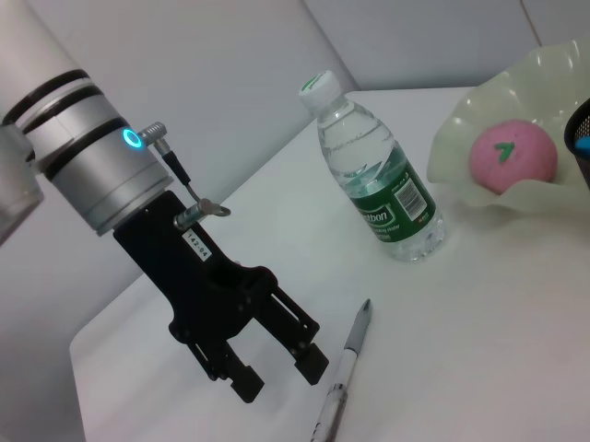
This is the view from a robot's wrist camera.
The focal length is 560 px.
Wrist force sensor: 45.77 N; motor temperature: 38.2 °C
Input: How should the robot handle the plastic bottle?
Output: Grip it gently so it doesn't crush
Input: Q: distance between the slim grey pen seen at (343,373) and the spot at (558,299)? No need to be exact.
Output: approx 16cm
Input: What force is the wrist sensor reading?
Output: The wrist force sensor reads 45.77 N.
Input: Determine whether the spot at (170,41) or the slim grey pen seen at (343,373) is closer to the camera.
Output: The slim grey pen seen at (343,373) is closer to the camera.
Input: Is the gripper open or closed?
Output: Open
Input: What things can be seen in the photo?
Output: Robot gripper, plastic bottle, pen, pink round object, pale green bowl, black mesh container
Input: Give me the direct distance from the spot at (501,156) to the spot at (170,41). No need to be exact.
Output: About 56cm.
